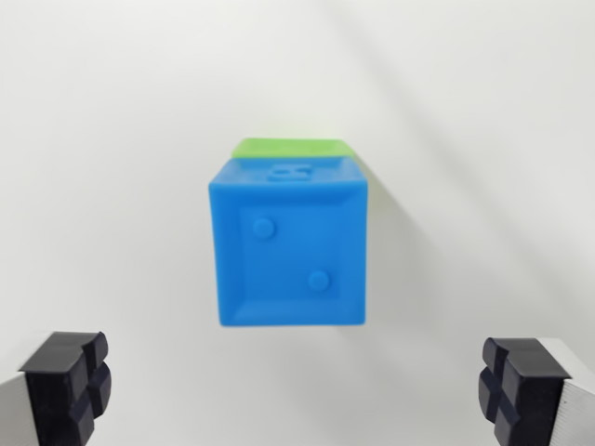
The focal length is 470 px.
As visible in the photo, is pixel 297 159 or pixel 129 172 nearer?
pixel 297 159

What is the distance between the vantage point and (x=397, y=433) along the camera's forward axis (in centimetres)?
31.1

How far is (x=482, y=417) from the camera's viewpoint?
12.14 inches

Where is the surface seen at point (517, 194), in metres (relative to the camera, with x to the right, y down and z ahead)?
(0.119, -0.017, 0.265)

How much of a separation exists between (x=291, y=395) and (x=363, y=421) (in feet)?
0.168

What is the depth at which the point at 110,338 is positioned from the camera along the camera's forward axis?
11.37 inches

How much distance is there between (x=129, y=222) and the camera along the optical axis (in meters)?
0.267

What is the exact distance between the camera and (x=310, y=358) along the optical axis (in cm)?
29.4

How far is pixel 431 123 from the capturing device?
253mm

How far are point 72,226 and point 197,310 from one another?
0.086 m

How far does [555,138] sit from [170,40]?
20.9cm

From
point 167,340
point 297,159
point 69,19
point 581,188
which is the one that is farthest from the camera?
point 167,340

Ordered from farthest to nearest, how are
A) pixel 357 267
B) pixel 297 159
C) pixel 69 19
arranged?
pixel 69 19 → pixel 297 159 → pixel 357 267

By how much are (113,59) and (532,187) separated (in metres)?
0.234

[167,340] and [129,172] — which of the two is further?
[167,340]

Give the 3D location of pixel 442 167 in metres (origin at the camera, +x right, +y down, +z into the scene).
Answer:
(0.076, -0.031, 0.260)

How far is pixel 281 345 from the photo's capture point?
11.46 inches

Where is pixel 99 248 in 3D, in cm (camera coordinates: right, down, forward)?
(-11.8, 1.4, 27.2)

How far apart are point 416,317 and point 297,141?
0.129 meters

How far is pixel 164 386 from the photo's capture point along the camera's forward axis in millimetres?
299

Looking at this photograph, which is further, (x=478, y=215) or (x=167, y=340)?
(x=167, y=340)

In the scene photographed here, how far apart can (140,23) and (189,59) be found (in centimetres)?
2.8

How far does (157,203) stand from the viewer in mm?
264
